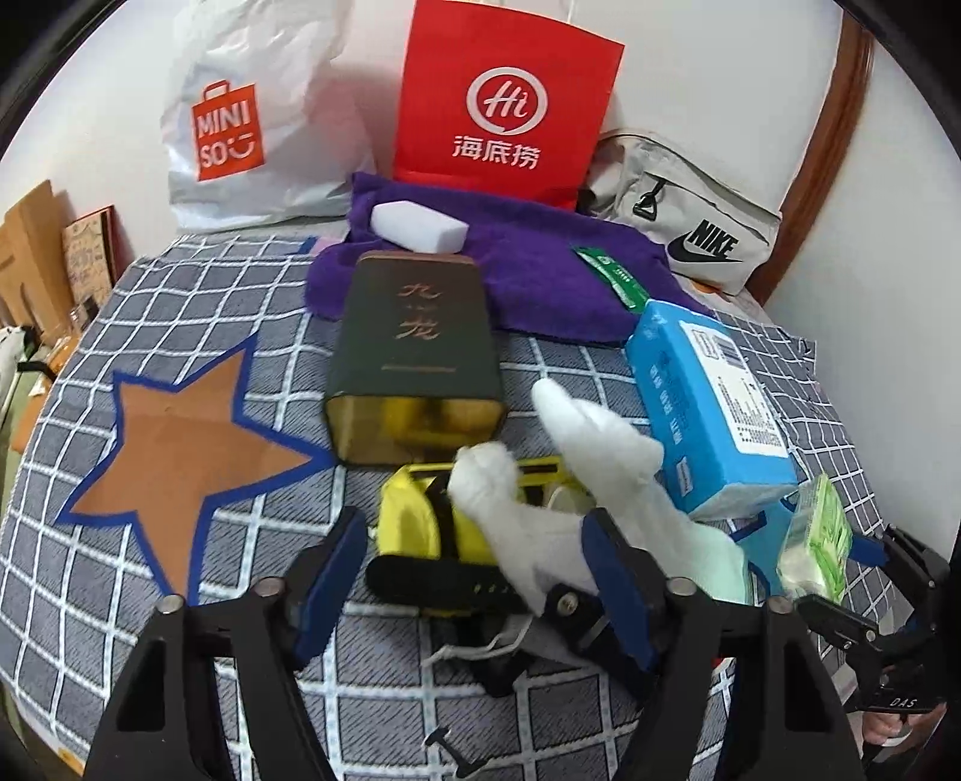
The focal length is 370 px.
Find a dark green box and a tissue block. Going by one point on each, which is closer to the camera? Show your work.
Dark green box: pixel (415, 392), depth ~ 14.6 cm
Tissue block: pixel (728, 465), depth ~ 16.7 cm
Compare the depths: 14.6 < 16.7
Answer: dark green box
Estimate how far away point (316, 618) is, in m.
0.070
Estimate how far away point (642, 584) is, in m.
0.074
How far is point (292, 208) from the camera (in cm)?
30.2
